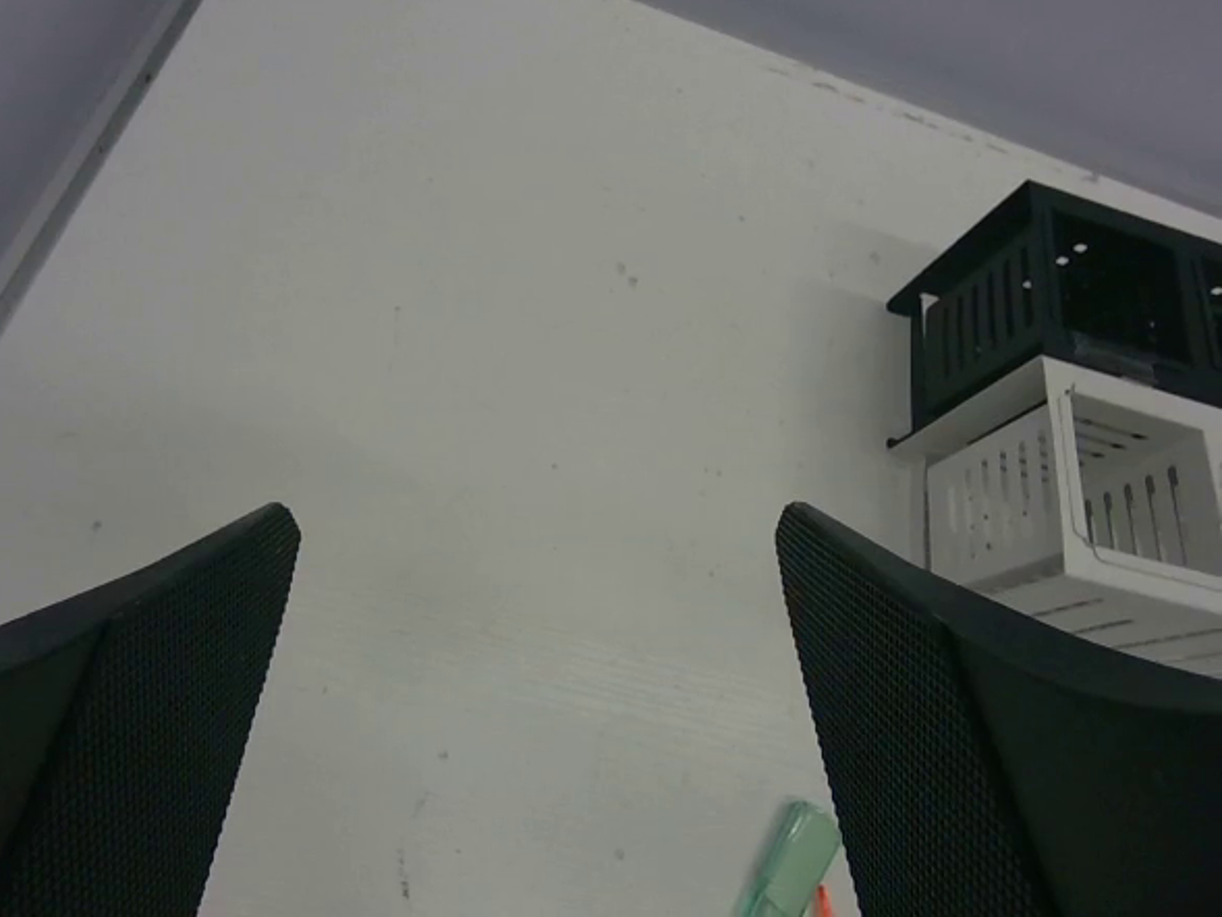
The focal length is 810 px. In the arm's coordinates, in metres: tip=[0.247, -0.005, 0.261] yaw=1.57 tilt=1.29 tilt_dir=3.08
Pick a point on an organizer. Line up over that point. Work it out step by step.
Organizer: at (1081, 283)
Going straight down, the gripper lands at: (430, 706)
Error right in the picture: about 0.349 m
Error up in the picture: about 0.227 m
Picture right, in the arm's axes = (cos(yaw), sin(yaw)) = (cos(1.57), sin(1.57)) = (0.001, 1.000)
Picture up, in the arm's axes = (-sin(yaw), cos(yaw)) = (-1.000, 0.001)
Move = error right * picture right + error up * picture up = 0.349 * (0.001, 1.000) + 0.227 * (-1.000, 0.001) = (-0.227, 0.349) m
New position = tip + move = (0.247, -0.005) + (-0.227, 0.349) = (0.020, 0.344) m
Distance to move = sqrt((-0.227)^2 + 0.349^2) = 0.416 m
Already lined up (within 0.02 m)? 0.416 >= 0.02, so no
